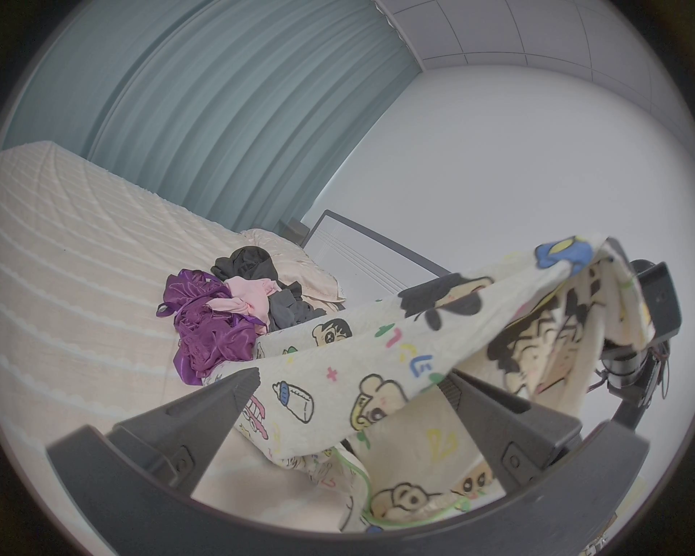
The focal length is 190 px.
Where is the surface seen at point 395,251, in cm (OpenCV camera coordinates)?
(24.1, -13.1, 90.5)

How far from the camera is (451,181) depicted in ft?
2.736

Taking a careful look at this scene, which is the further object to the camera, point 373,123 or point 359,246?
point 373,123

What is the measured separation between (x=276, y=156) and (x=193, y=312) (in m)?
1.386

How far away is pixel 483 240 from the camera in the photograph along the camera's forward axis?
0.664 m

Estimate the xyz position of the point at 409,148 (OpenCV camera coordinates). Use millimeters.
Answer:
(433, -884, 1090)

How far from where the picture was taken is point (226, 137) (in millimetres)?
937

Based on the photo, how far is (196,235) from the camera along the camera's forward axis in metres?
0.645

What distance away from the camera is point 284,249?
1055mm

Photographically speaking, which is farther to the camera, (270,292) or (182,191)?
(182,191)

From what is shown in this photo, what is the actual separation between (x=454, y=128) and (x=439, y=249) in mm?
898

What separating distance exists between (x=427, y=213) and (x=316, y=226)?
2.730 feet

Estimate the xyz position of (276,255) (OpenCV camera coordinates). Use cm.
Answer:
(-33.0, -10.7, 84.2)

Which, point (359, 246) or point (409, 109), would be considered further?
point (409, 109)

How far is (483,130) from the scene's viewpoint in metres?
0.773

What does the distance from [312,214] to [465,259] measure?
1253mm

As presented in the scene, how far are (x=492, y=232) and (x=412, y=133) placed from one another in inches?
39.57

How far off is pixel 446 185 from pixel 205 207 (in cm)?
154.6

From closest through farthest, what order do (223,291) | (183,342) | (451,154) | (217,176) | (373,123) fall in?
(183,342) < (223,291) < (451,154) < (217,176) < (373,123)

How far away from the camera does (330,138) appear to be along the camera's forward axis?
54.81 inches

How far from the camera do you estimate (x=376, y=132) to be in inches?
55.37

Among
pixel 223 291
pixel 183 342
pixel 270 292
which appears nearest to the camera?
pixel 183 342

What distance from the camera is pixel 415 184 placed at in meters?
0.977
